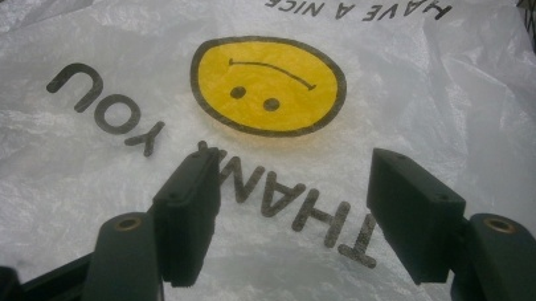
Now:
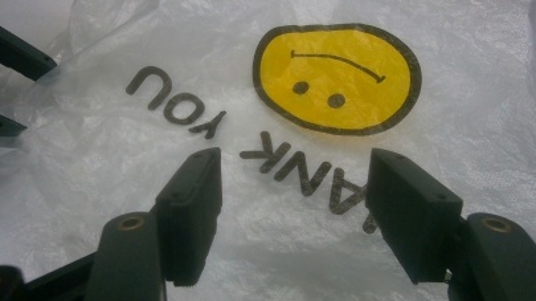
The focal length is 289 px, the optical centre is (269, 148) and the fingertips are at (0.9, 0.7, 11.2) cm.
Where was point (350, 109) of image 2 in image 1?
[284, 112]
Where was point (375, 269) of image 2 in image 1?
[304, 265]
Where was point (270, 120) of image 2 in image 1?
[207, 126]
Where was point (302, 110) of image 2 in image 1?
[239, 114]
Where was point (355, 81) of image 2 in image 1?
[288, 88]
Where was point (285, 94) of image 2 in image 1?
[222, 99]
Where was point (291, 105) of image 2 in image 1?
[229, 110]
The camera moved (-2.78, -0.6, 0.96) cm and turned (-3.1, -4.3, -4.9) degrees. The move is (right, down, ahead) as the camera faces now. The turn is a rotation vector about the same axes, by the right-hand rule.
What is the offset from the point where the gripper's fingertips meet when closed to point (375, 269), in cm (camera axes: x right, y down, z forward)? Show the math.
Same point in image 1: (304, 265)
Lens distortion: small
Without the rotation = (304, 265) rotated by (3.1, 4.3, 4.9) degrees = (316, 252)
Disparity in x = 316 - 375 = -59 px
Pixels from centre = 316 - 269 = 47 px
Depth = (focal length * move right - pixels from centre * move ahead) / disparity = (289 * (-2.78) - 47 * 0.96) / (-59) = (-803.42 - 45.12) / (-59) = -848.54 / (-59) = 14.4 cm
Right of the camera = (x - centre x) * depth / focal length = (375 - 269) * 14.4 / 289 = 5.3 cm
Down from the camera = (y - centre y) * depth / focal length = (269 - 148) * 14.4 / 289 = 6.0 cm
From the fingertips = (right, down, depth) - fingertips = (5.3, 6.0, 14.4) - (0.9, 0.7, 11.2) = (4.4, 5.3, 3.2) cm
Would the fingertips close on that exact spot? no
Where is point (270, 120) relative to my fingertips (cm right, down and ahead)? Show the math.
Same point in image 1: (207, 126)
Lens distortion: small
Without the rotation = (207, 126) rotated by (3.1, 4.3, 4.9) degrees = (232, 106)
Disparity in x = 232 - 270 = -38 px
Pixels from centre = 232 - 269 = -37 px
Depth = (focal length * move right - pixels from centre * move ahead) / disparity = (289 * (-2.78) - (-37) * 0.96) / (-38) = (-803.42 - (-35.52)) / (-38) = -767.9 / (-38) = 20.2 cm
Right of the camera = (x - centre x) * depth / focal length = (270 - 269) * 20.2 / 289 = 0.1 cm
Down from the camera = (y - centre y) * depth / focal length = (120 - 148) * 20.2 / 289 = -2.0 cm
From the fingertips = (right, down, depth) - fingertips = (0.1, -2.0, 20.2) - (0.9, 0.7, 11.2) = (-0.8, -2.7, 9.0) cm
Would the fingertips close on that exact spot? no
